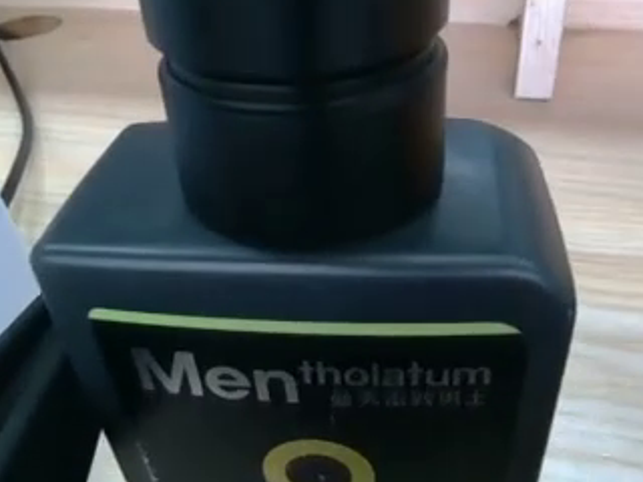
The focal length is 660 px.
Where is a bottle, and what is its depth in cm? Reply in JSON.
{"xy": [302, 254], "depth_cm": 6.8}
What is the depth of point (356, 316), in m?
0.07
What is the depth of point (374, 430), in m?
0.08
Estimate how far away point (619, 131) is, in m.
0.29
